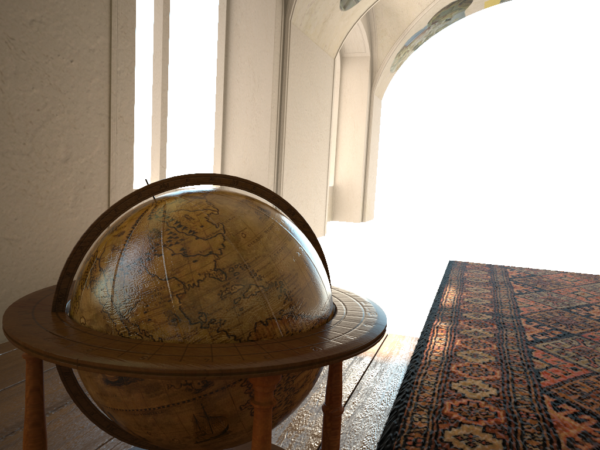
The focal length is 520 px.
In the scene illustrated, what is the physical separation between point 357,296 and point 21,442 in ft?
6.47

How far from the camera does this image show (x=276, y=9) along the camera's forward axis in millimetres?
8963

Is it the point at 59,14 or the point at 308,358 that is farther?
the point at 59,14

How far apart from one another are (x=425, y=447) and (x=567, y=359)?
2.24 m

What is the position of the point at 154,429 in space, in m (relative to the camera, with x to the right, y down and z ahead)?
(-0.43, 0.57, 1.53)

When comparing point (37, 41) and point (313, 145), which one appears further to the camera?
point (313, 145)

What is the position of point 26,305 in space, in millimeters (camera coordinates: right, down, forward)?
(-893, 229, 1693)

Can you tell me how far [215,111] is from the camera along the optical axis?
9385 millimetres

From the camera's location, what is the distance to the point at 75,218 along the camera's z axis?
476cm

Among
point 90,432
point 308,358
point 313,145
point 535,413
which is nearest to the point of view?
point 308,358

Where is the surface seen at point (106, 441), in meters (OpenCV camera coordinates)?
(-1.02, 1.09, 2.75)

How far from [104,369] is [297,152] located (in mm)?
9336

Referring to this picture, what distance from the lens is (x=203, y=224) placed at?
155 centimetres

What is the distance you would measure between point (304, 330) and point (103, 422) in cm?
78

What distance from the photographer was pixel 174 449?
5.41ft

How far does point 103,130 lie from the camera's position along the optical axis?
5.01m

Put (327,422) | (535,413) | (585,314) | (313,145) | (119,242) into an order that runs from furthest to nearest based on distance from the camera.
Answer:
(313,145) > (585,314) > (535,413) > (327,422) > (119,242)

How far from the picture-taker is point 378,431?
301cm

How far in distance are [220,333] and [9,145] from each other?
3.43m

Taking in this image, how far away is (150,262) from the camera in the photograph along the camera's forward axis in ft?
4.86

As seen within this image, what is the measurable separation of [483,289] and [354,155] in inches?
401

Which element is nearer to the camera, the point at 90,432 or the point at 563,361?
the point at 90,432

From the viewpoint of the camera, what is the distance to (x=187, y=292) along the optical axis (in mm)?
1437
